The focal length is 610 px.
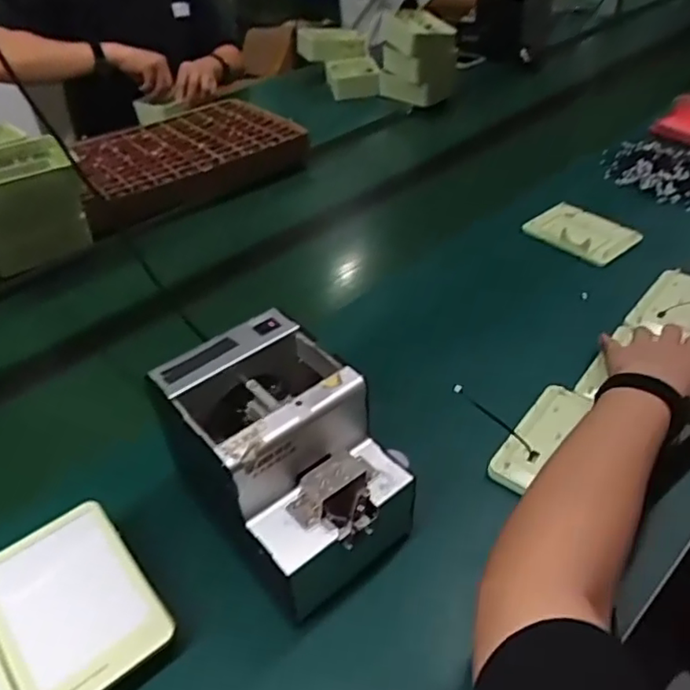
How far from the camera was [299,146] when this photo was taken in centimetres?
103.3

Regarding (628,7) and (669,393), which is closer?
(669,393)

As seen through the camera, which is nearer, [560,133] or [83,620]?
[83,620]

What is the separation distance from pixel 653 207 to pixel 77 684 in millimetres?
922

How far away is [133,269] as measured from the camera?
0.906 metres

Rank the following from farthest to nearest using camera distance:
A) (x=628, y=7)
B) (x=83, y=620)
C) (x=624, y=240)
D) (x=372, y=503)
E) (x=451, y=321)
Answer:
(x=628, y=7) > (x=451, y=321) > (x=624, y=240) > (x=83, y=620) > (x=372, y=503)

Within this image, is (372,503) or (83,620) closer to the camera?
(372,503)

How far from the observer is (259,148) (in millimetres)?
1059

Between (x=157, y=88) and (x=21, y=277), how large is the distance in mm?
609

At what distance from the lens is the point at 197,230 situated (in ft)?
3.340

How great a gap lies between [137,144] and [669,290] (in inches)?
35.35

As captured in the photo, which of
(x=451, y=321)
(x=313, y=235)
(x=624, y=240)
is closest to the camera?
(x=624, y=240)

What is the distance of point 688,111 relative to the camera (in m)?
1.081

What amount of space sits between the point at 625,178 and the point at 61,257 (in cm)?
87.9

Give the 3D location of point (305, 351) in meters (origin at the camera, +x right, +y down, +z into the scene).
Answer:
(-0.033, 0.006, 0.512)

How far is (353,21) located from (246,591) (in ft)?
5.829

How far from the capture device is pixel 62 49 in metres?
1.149

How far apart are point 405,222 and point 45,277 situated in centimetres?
58.6

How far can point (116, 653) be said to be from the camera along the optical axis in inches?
16.63

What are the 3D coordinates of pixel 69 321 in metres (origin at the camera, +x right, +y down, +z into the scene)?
(-0.396, -0.033, 0.876)

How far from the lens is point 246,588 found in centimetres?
50.4

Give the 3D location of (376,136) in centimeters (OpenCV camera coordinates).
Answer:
(5.9, -39.9, 116.6)

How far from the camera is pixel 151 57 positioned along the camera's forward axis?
120.5 cm
